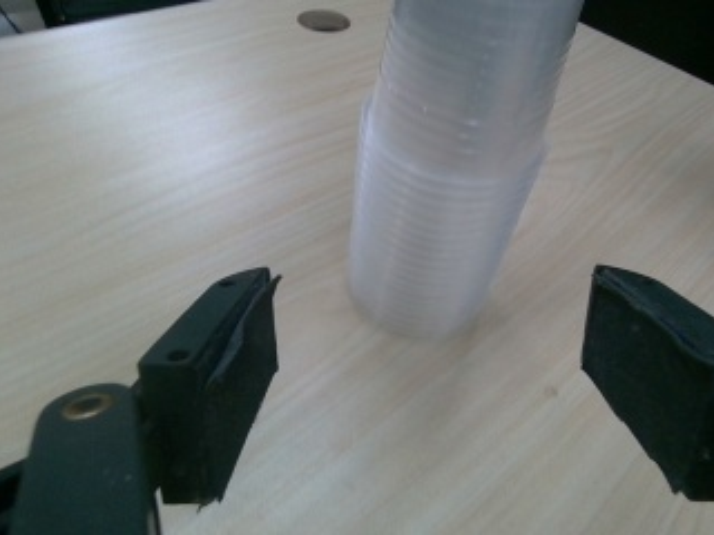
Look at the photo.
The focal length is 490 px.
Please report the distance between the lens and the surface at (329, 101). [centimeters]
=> 36.2 cm
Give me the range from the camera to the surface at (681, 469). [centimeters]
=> 7.0 cm
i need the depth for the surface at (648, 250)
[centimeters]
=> 28.5 cm
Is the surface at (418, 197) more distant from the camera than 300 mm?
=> no
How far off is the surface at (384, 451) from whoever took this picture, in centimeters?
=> 19.6 cm
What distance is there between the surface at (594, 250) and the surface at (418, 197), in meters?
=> 0.164 m
